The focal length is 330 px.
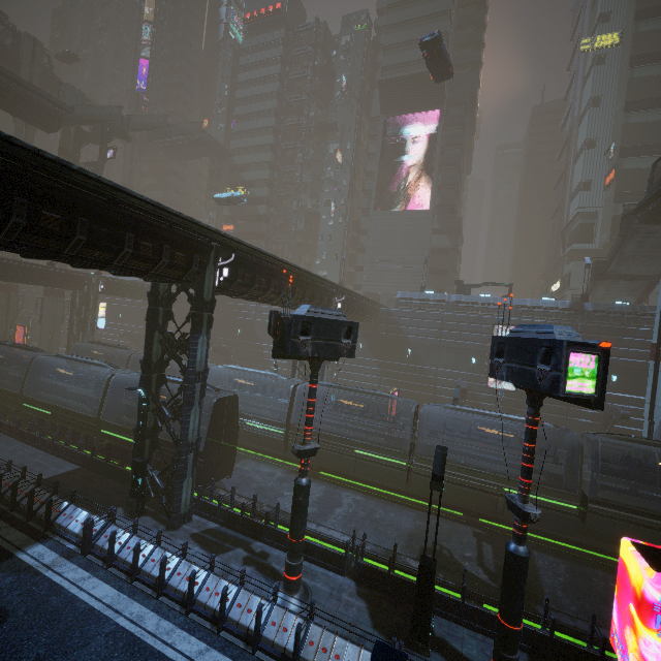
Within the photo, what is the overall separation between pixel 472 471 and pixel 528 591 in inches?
209

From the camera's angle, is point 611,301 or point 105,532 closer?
point 105,532

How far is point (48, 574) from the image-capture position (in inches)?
424

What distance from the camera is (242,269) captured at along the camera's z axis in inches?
609

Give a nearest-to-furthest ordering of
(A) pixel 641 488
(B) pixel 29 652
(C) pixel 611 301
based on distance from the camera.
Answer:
1. (B) pixel 29 652
2. (A) pixel 641 488
3. (C) pixel 611 301

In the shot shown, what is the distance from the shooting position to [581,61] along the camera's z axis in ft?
179

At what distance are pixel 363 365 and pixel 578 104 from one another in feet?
185

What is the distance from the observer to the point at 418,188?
219ft

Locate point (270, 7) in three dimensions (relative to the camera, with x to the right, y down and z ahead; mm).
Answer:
(-10392, -55511, 56844)

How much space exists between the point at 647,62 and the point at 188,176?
77615mm

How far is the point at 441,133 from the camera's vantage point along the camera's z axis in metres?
47.3

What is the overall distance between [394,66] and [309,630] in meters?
60.4

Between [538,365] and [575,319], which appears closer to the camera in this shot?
[538,365]

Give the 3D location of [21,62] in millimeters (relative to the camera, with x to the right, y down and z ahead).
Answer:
(-42936, -37202, 45875)

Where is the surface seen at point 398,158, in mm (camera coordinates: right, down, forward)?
(13996, -35576, 68375)

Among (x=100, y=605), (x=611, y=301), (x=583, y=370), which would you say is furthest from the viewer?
(x=611, y=301)

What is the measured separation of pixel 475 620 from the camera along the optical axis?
10414mm

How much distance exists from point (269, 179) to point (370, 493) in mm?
52460

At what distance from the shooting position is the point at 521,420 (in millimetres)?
18125

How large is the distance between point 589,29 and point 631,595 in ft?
248

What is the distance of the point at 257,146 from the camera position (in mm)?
57656

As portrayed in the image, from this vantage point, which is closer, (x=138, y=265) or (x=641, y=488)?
(x=138, y=265)

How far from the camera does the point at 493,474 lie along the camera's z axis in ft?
57.7
